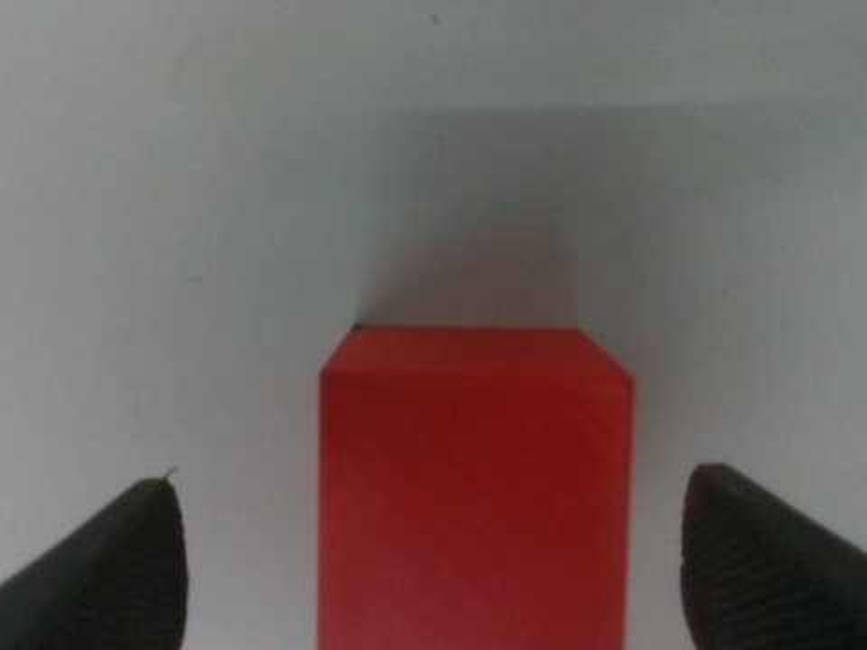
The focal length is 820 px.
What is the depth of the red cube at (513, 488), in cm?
13.5
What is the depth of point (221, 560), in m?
0.183
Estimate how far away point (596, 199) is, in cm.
16.8
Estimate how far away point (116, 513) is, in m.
0.103
